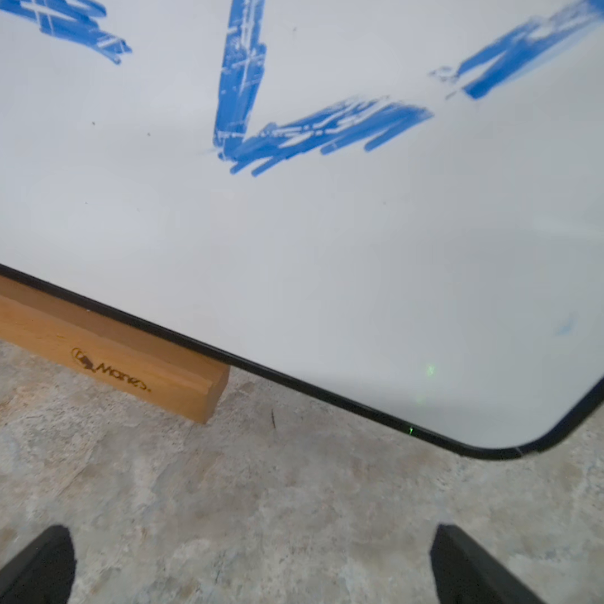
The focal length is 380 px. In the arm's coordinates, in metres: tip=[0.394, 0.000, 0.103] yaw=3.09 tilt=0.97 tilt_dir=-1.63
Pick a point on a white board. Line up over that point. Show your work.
White board: at (448, 267)
Going straight down, the gripper lands at: (256, 550)
Offset right in the image: about 0.055 m
Offset up in the image: about 0.068 m
Image right, in the arm's axes = (cos(yaw), sin(yaw)) = (cos(3.09), sin(3.09)) = (-0.999, 0.052)
Image up, in the arm's axes = (-sin(yaw), cos(yaw)) = (-0.052, -0.999)
Move = offset right * image right + offset up * image up = 0.055 * (-0.999, 0.052) + 0.068 * (-0.052, -0.999) = (-0.058, -0.065) m
Goal = tip + move = (0.394, 0.000) + (-0.058, -0.065) = (0.336, -0.065) m
Distance to move = sqrt((-0.058)^2 + (-0.065)^2) = 0.087 m
Lined up already (within 0.02 m)? 0.087 >= 0.02, so no
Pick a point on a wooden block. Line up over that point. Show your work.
Wooden block: at (132, 360)
Going straight down, the gripper lands at: (256, 550)
Offset right in the image: about -0.050 m
Offset up in the image: about 0.060 m
Image right, in the arm's axes = (cos(yaw), sin(yaw)) = (cos(3.09), sin(3.09)) = (-0.999, 0.052)
Image up, in the arm's axes = (-sin(yaw), cos(yaw)) = (-0.052, -0.999)
Move = offset right * image right + offset up * image up = -0.050 * (-0.999, 0.052) + 0.060 * (-0.052, -0.999) = (0.047, -0.063) m
Goal = tip + move = (0.394, 0.000) + (0.047, -0.063) = (0.441, -0.063) m
Distance to move = sqrt(0.047^2 + (-0.063)^2) = 0.079 m
Lined up already (within 0.02 m)? 0.079 >= 0.02, so no
